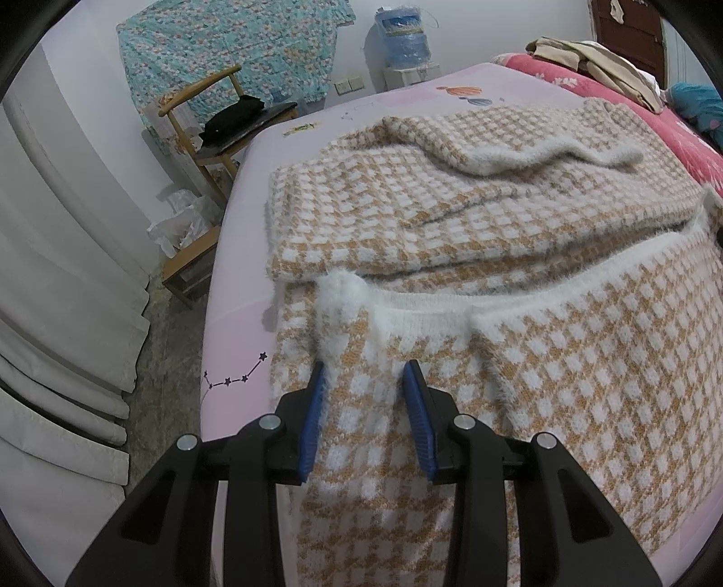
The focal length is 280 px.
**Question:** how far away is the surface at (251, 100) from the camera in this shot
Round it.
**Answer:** 89 centimetres

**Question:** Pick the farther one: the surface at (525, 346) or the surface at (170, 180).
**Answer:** the surface at (170, 180)

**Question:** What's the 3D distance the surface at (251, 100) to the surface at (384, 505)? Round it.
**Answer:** 133 centimetres

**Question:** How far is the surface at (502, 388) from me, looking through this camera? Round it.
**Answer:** 10 centimetres

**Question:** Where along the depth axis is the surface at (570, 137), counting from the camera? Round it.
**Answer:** 14 centimetres

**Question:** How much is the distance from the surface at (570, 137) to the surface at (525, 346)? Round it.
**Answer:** 18 centimetres

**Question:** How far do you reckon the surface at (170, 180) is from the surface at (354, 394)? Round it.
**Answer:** 179 centimetres

